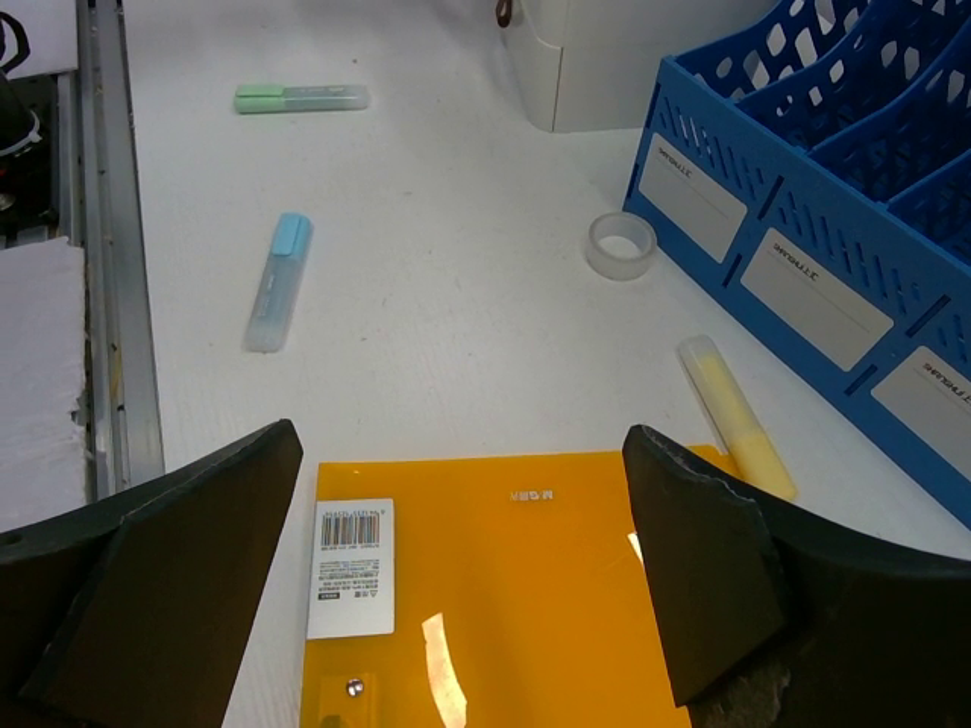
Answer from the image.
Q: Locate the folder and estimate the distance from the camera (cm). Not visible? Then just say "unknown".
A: column 501, row 608, 30.5 cm
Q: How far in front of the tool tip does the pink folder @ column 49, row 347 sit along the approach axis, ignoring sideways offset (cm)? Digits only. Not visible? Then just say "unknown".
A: unknown
